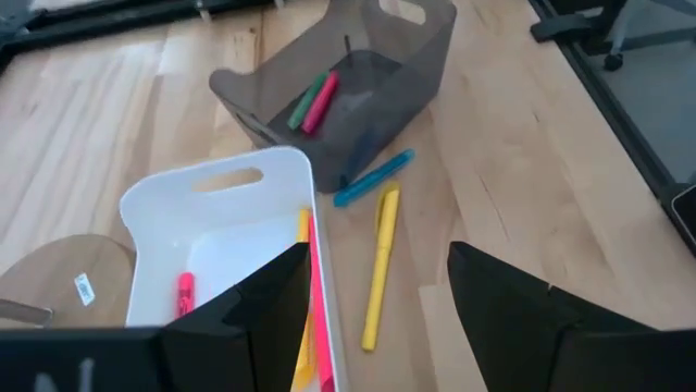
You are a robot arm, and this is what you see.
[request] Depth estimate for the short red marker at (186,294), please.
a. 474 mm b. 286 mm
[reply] b.
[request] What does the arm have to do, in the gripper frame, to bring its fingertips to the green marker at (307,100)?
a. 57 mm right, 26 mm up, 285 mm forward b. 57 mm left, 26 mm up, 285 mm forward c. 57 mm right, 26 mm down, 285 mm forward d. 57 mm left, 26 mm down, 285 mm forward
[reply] b.
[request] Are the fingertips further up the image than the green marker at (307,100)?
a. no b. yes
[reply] a.
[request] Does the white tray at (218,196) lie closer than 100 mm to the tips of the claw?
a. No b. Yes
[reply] a.
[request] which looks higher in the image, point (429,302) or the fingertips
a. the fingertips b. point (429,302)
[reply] a.
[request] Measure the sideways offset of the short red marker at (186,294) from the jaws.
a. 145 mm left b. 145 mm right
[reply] a.
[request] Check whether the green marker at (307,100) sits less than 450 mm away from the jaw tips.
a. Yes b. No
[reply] a.
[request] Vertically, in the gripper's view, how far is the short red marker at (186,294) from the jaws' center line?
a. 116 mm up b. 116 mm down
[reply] b.
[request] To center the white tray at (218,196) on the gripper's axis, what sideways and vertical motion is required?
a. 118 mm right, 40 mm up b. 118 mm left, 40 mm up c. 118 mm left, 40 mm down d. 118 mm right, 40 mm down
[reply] c.
